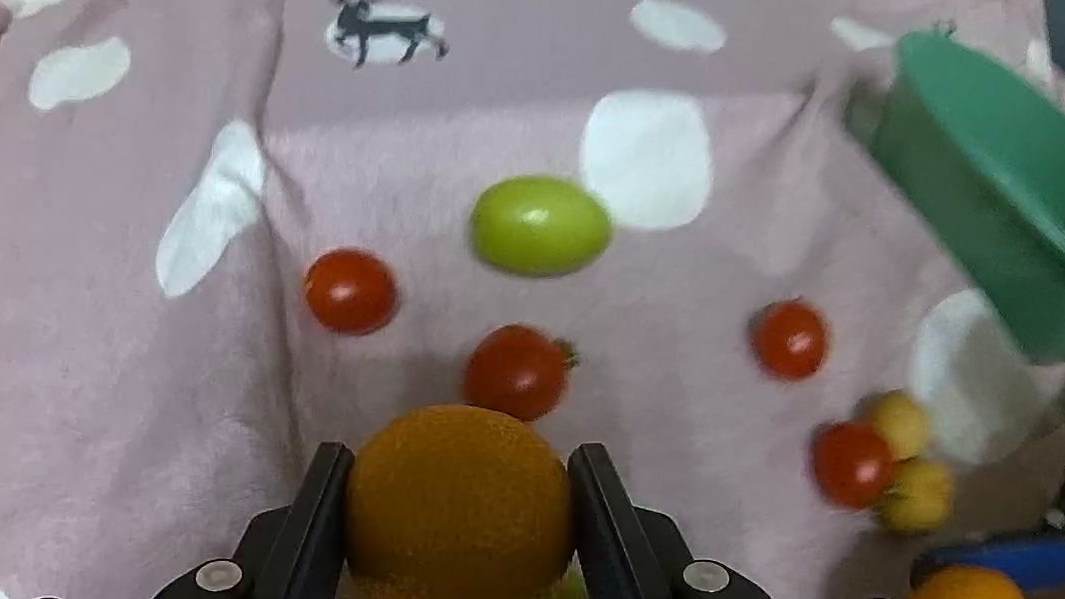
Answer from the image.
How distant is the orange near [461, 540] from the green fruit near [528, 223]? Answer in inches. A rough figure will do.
roughly 5 in
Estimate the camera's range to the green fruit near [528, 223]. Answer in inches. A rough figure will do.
roughly 8 in
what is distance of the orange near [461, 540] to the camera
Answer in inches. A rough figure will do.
roughly 4 in
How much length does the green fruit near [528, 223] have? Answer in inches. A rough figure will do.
roughly 2 in
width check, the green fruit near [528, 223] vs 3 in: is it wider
no
